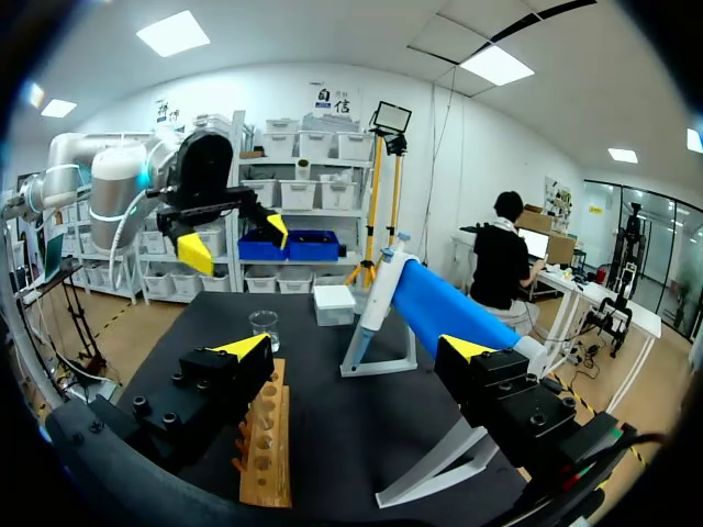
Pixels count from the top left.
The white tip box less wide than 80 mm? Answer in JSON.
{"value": false}

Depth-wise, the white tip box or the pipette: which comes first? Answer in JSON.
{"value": "pipette"}

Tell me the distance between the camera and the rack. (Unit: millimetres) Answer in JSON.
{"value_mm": 187}

